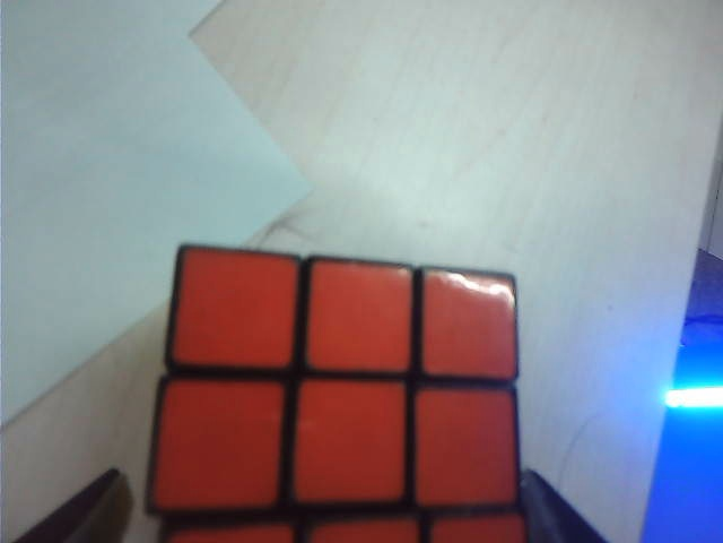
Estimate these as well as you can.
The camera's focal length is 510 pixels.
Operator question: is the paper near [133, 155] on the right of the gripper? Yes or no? No.
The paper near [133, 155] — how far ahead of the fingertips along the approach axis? 6.5 cm.
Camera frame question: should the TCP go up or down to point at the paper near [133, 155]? Up.
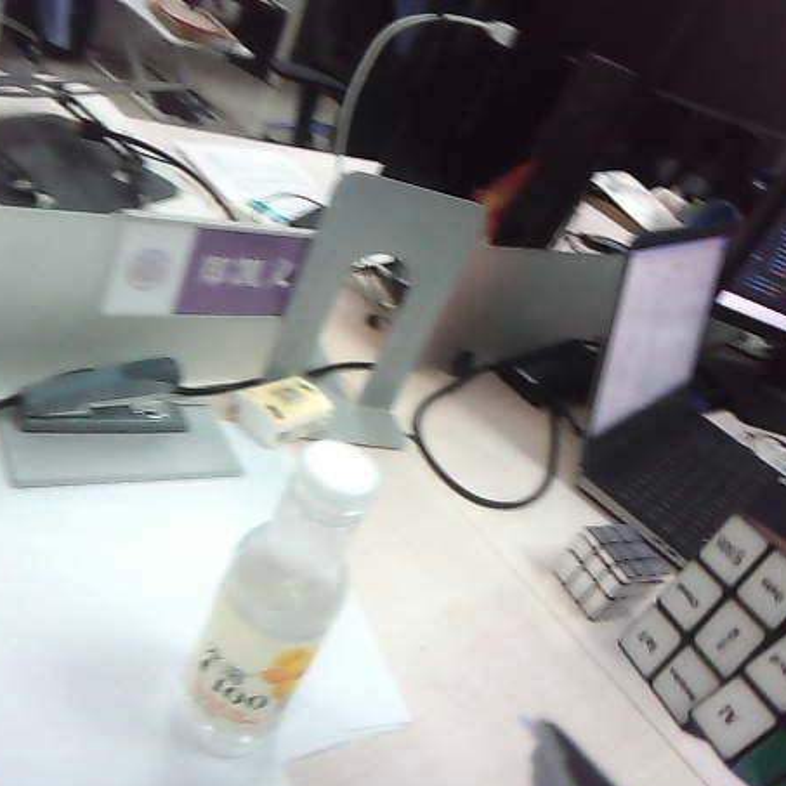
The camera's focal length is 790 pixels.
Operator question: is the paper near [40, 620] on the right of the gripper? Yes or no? No.
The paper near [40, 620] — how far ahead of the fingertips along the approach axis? 29.2 cm.
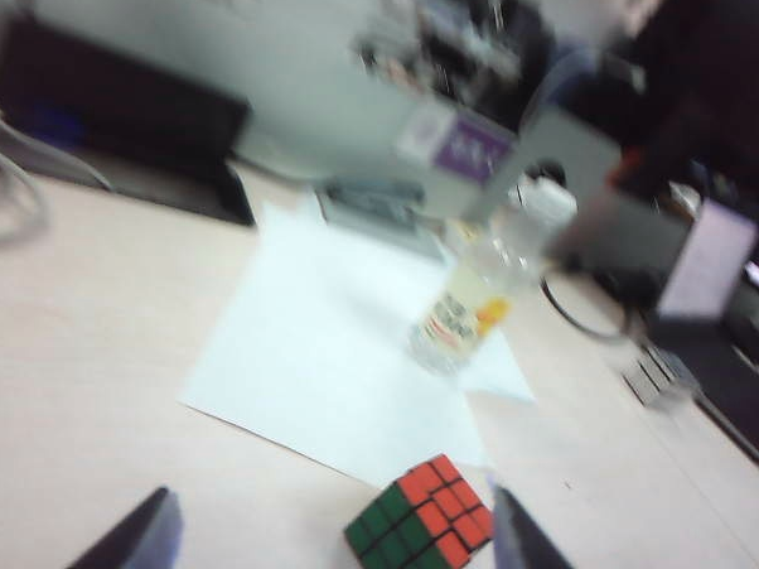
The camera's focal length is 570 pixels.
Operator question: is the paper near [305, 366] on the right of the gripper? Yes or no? No.
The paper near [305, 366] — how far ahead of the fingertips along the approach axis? 29.4 cm.
